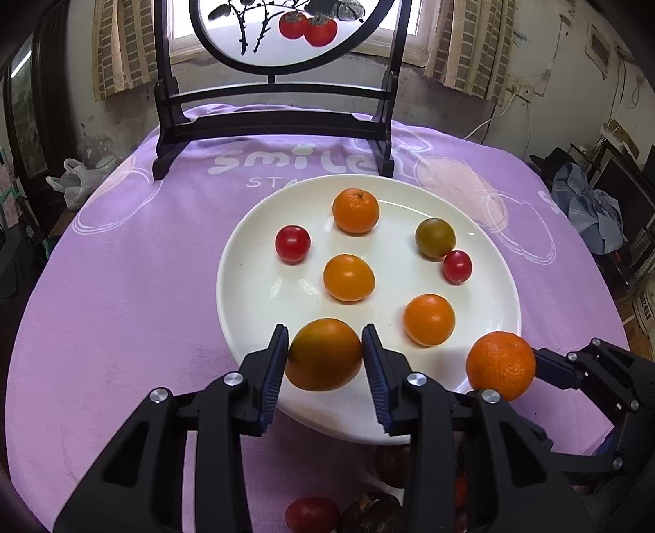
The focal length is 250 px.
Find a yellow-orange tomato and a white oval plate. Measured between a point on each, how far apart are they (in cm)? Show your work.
Yellow-orange tomato: pixel (348, 280), depth ≈ 18.0 cm
White oval plate: pixel (260, 293), depth ≈ 19.5 cm
Offset across the image ≈ 6.9 cm
Depth offset = 19.5 - 18.0 = 1.5 cm
Distance = √(offset across the image² + depth offset²) = √(6.9² + 1.5²) = 7.1 cm
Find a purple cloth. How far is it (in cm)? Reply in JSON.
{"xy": [119, 321], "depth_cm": 16.4}
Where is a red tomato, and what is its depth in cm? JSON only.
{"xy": [458, 267], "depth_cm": 20.2}
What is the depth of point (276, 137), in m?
0.367
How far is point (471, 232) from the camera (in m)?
0.231
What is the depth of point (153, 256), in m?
0.209
